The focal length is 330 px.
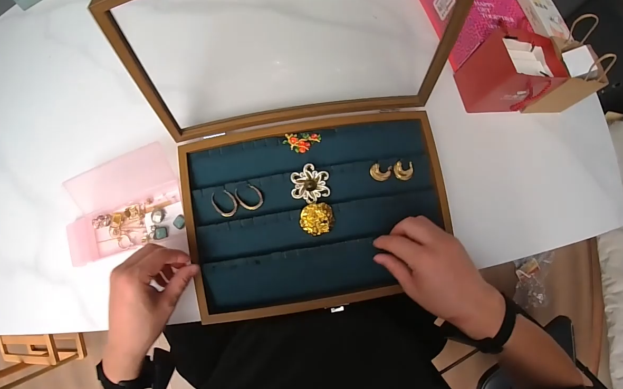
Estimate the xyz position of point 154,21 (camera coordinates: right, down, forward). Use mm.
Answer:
(-271, -322, 472)

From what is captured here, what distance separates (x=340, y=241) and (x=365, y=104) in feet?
0.632

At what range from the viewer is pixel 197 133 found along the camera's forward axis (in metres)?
0.413

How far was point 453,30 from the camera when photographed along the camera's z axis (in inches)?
12.04

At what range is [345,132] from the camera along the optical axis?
1.459 ft

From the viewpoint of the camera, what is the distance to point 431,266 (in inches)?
12.38

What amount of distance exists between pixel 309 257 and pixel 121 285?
0.232m

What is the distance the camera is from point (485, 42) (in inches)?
14.94

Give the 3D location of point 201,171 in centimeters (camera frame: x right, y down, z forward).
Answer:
(-14.9, -3.4, 42.4)

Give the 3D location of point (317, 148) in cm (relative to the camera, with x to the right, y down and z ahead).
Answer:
(0.9, -6.2, 43.8)

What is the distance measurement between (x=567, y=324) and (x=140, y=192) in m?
1.125

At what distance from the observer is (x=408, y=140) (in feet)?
1.450

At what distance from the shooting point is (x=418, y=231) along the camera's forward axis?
1.141 feet

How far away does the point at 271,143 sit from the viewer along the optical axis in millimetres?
435

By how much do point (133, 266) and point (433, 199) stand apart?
384mm

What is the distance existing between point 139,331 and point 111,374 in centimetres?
7.3

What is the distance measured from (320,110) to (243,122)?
104 millimetres

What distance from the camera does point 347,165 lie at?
43.8 cm
